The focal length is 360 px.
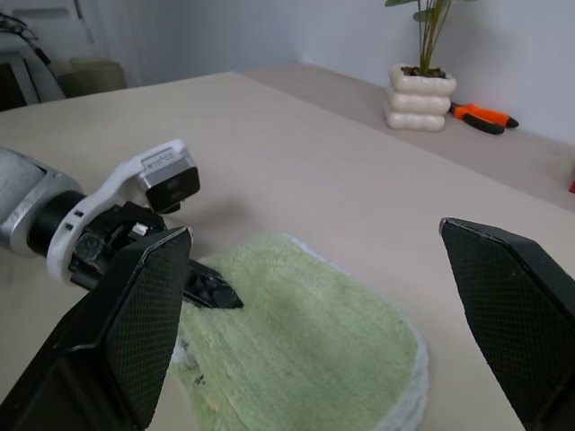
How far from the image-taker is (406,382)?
209 millimetres

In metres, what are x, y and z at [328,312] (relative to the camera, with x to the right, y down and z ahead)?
(0.032, 0.068, 0.249)

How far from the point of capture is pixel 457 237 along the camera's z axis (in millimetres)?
92

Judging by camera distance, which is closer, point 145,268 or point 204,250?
point 145,268

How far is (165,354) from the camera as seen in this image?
79 mm

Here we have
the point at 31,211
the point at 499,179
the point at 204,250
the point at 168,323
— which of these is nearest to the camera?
the point at 168,323

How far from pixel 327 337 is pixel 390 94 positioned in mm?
435

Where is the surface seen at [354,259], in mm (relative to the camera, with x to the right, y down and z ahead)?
(59, 37, 293)

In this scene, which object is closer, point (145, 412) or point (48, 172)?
point (145, 412)

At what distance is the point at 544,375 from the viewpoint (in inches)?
2.45

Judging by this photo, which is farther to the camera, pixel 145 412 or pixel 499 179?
pixel 499 179

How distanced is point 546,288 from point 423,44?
54.0 cm

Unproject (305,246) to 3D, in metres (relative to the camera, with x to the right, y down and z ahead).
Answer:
(0.018, 0.027, 0.305)

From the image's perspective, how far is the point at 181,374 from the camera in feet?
0.685

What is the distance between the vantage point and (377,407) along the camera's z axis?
0.197 meters

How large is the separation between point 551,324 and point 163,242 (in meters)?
0.078

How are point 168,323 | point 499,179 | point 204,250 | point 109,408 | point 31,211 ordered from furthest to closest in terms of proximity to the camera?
point 499,179 → point 204,250 → point 31,211 → point 168,323 → point 109,408

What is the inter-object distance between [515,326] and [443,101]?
20.32 inches

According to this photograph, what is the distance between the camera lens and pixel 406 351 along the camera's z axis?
225mm

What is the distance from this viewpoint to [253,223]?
330 mm

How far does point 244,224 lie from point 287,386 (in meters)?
0.159

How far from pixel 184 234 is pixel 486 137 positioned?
55.6 centimetres

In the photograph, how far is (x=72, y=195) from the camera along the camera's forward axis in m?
0.228
